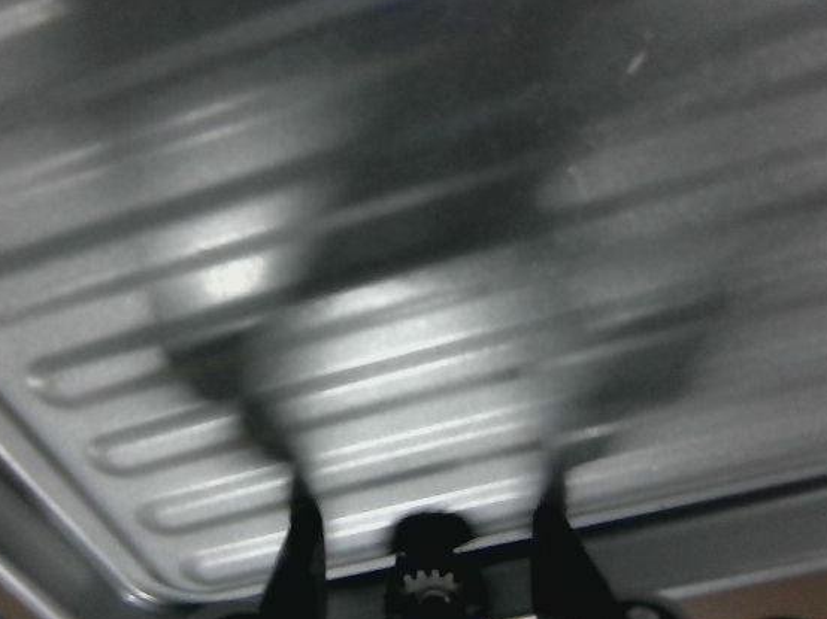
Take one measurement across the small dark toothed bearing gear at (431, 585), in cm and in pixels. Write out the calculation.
Physical size ~ 2.0 cm
Edge pixels: (388, 585), (482, 585)
Size in pixels = 482 - 388 = 94 px
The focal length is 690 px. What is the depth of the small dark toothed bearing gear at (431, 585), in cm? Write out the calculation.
Distance = focal length * physical size / size in pixels = 690 * 2.0 / 94 = 14.7 cm
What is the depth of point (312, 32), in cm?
8.9
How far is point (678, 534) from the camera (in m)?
0.153
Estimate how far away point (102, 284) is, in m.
0.111
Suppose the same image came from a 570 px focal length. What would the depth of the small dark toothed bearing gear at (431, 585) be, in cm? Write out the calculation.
Distance = focal length * physical size / size in pixels = 570 * 2.0 / 94 = 12.1 cm
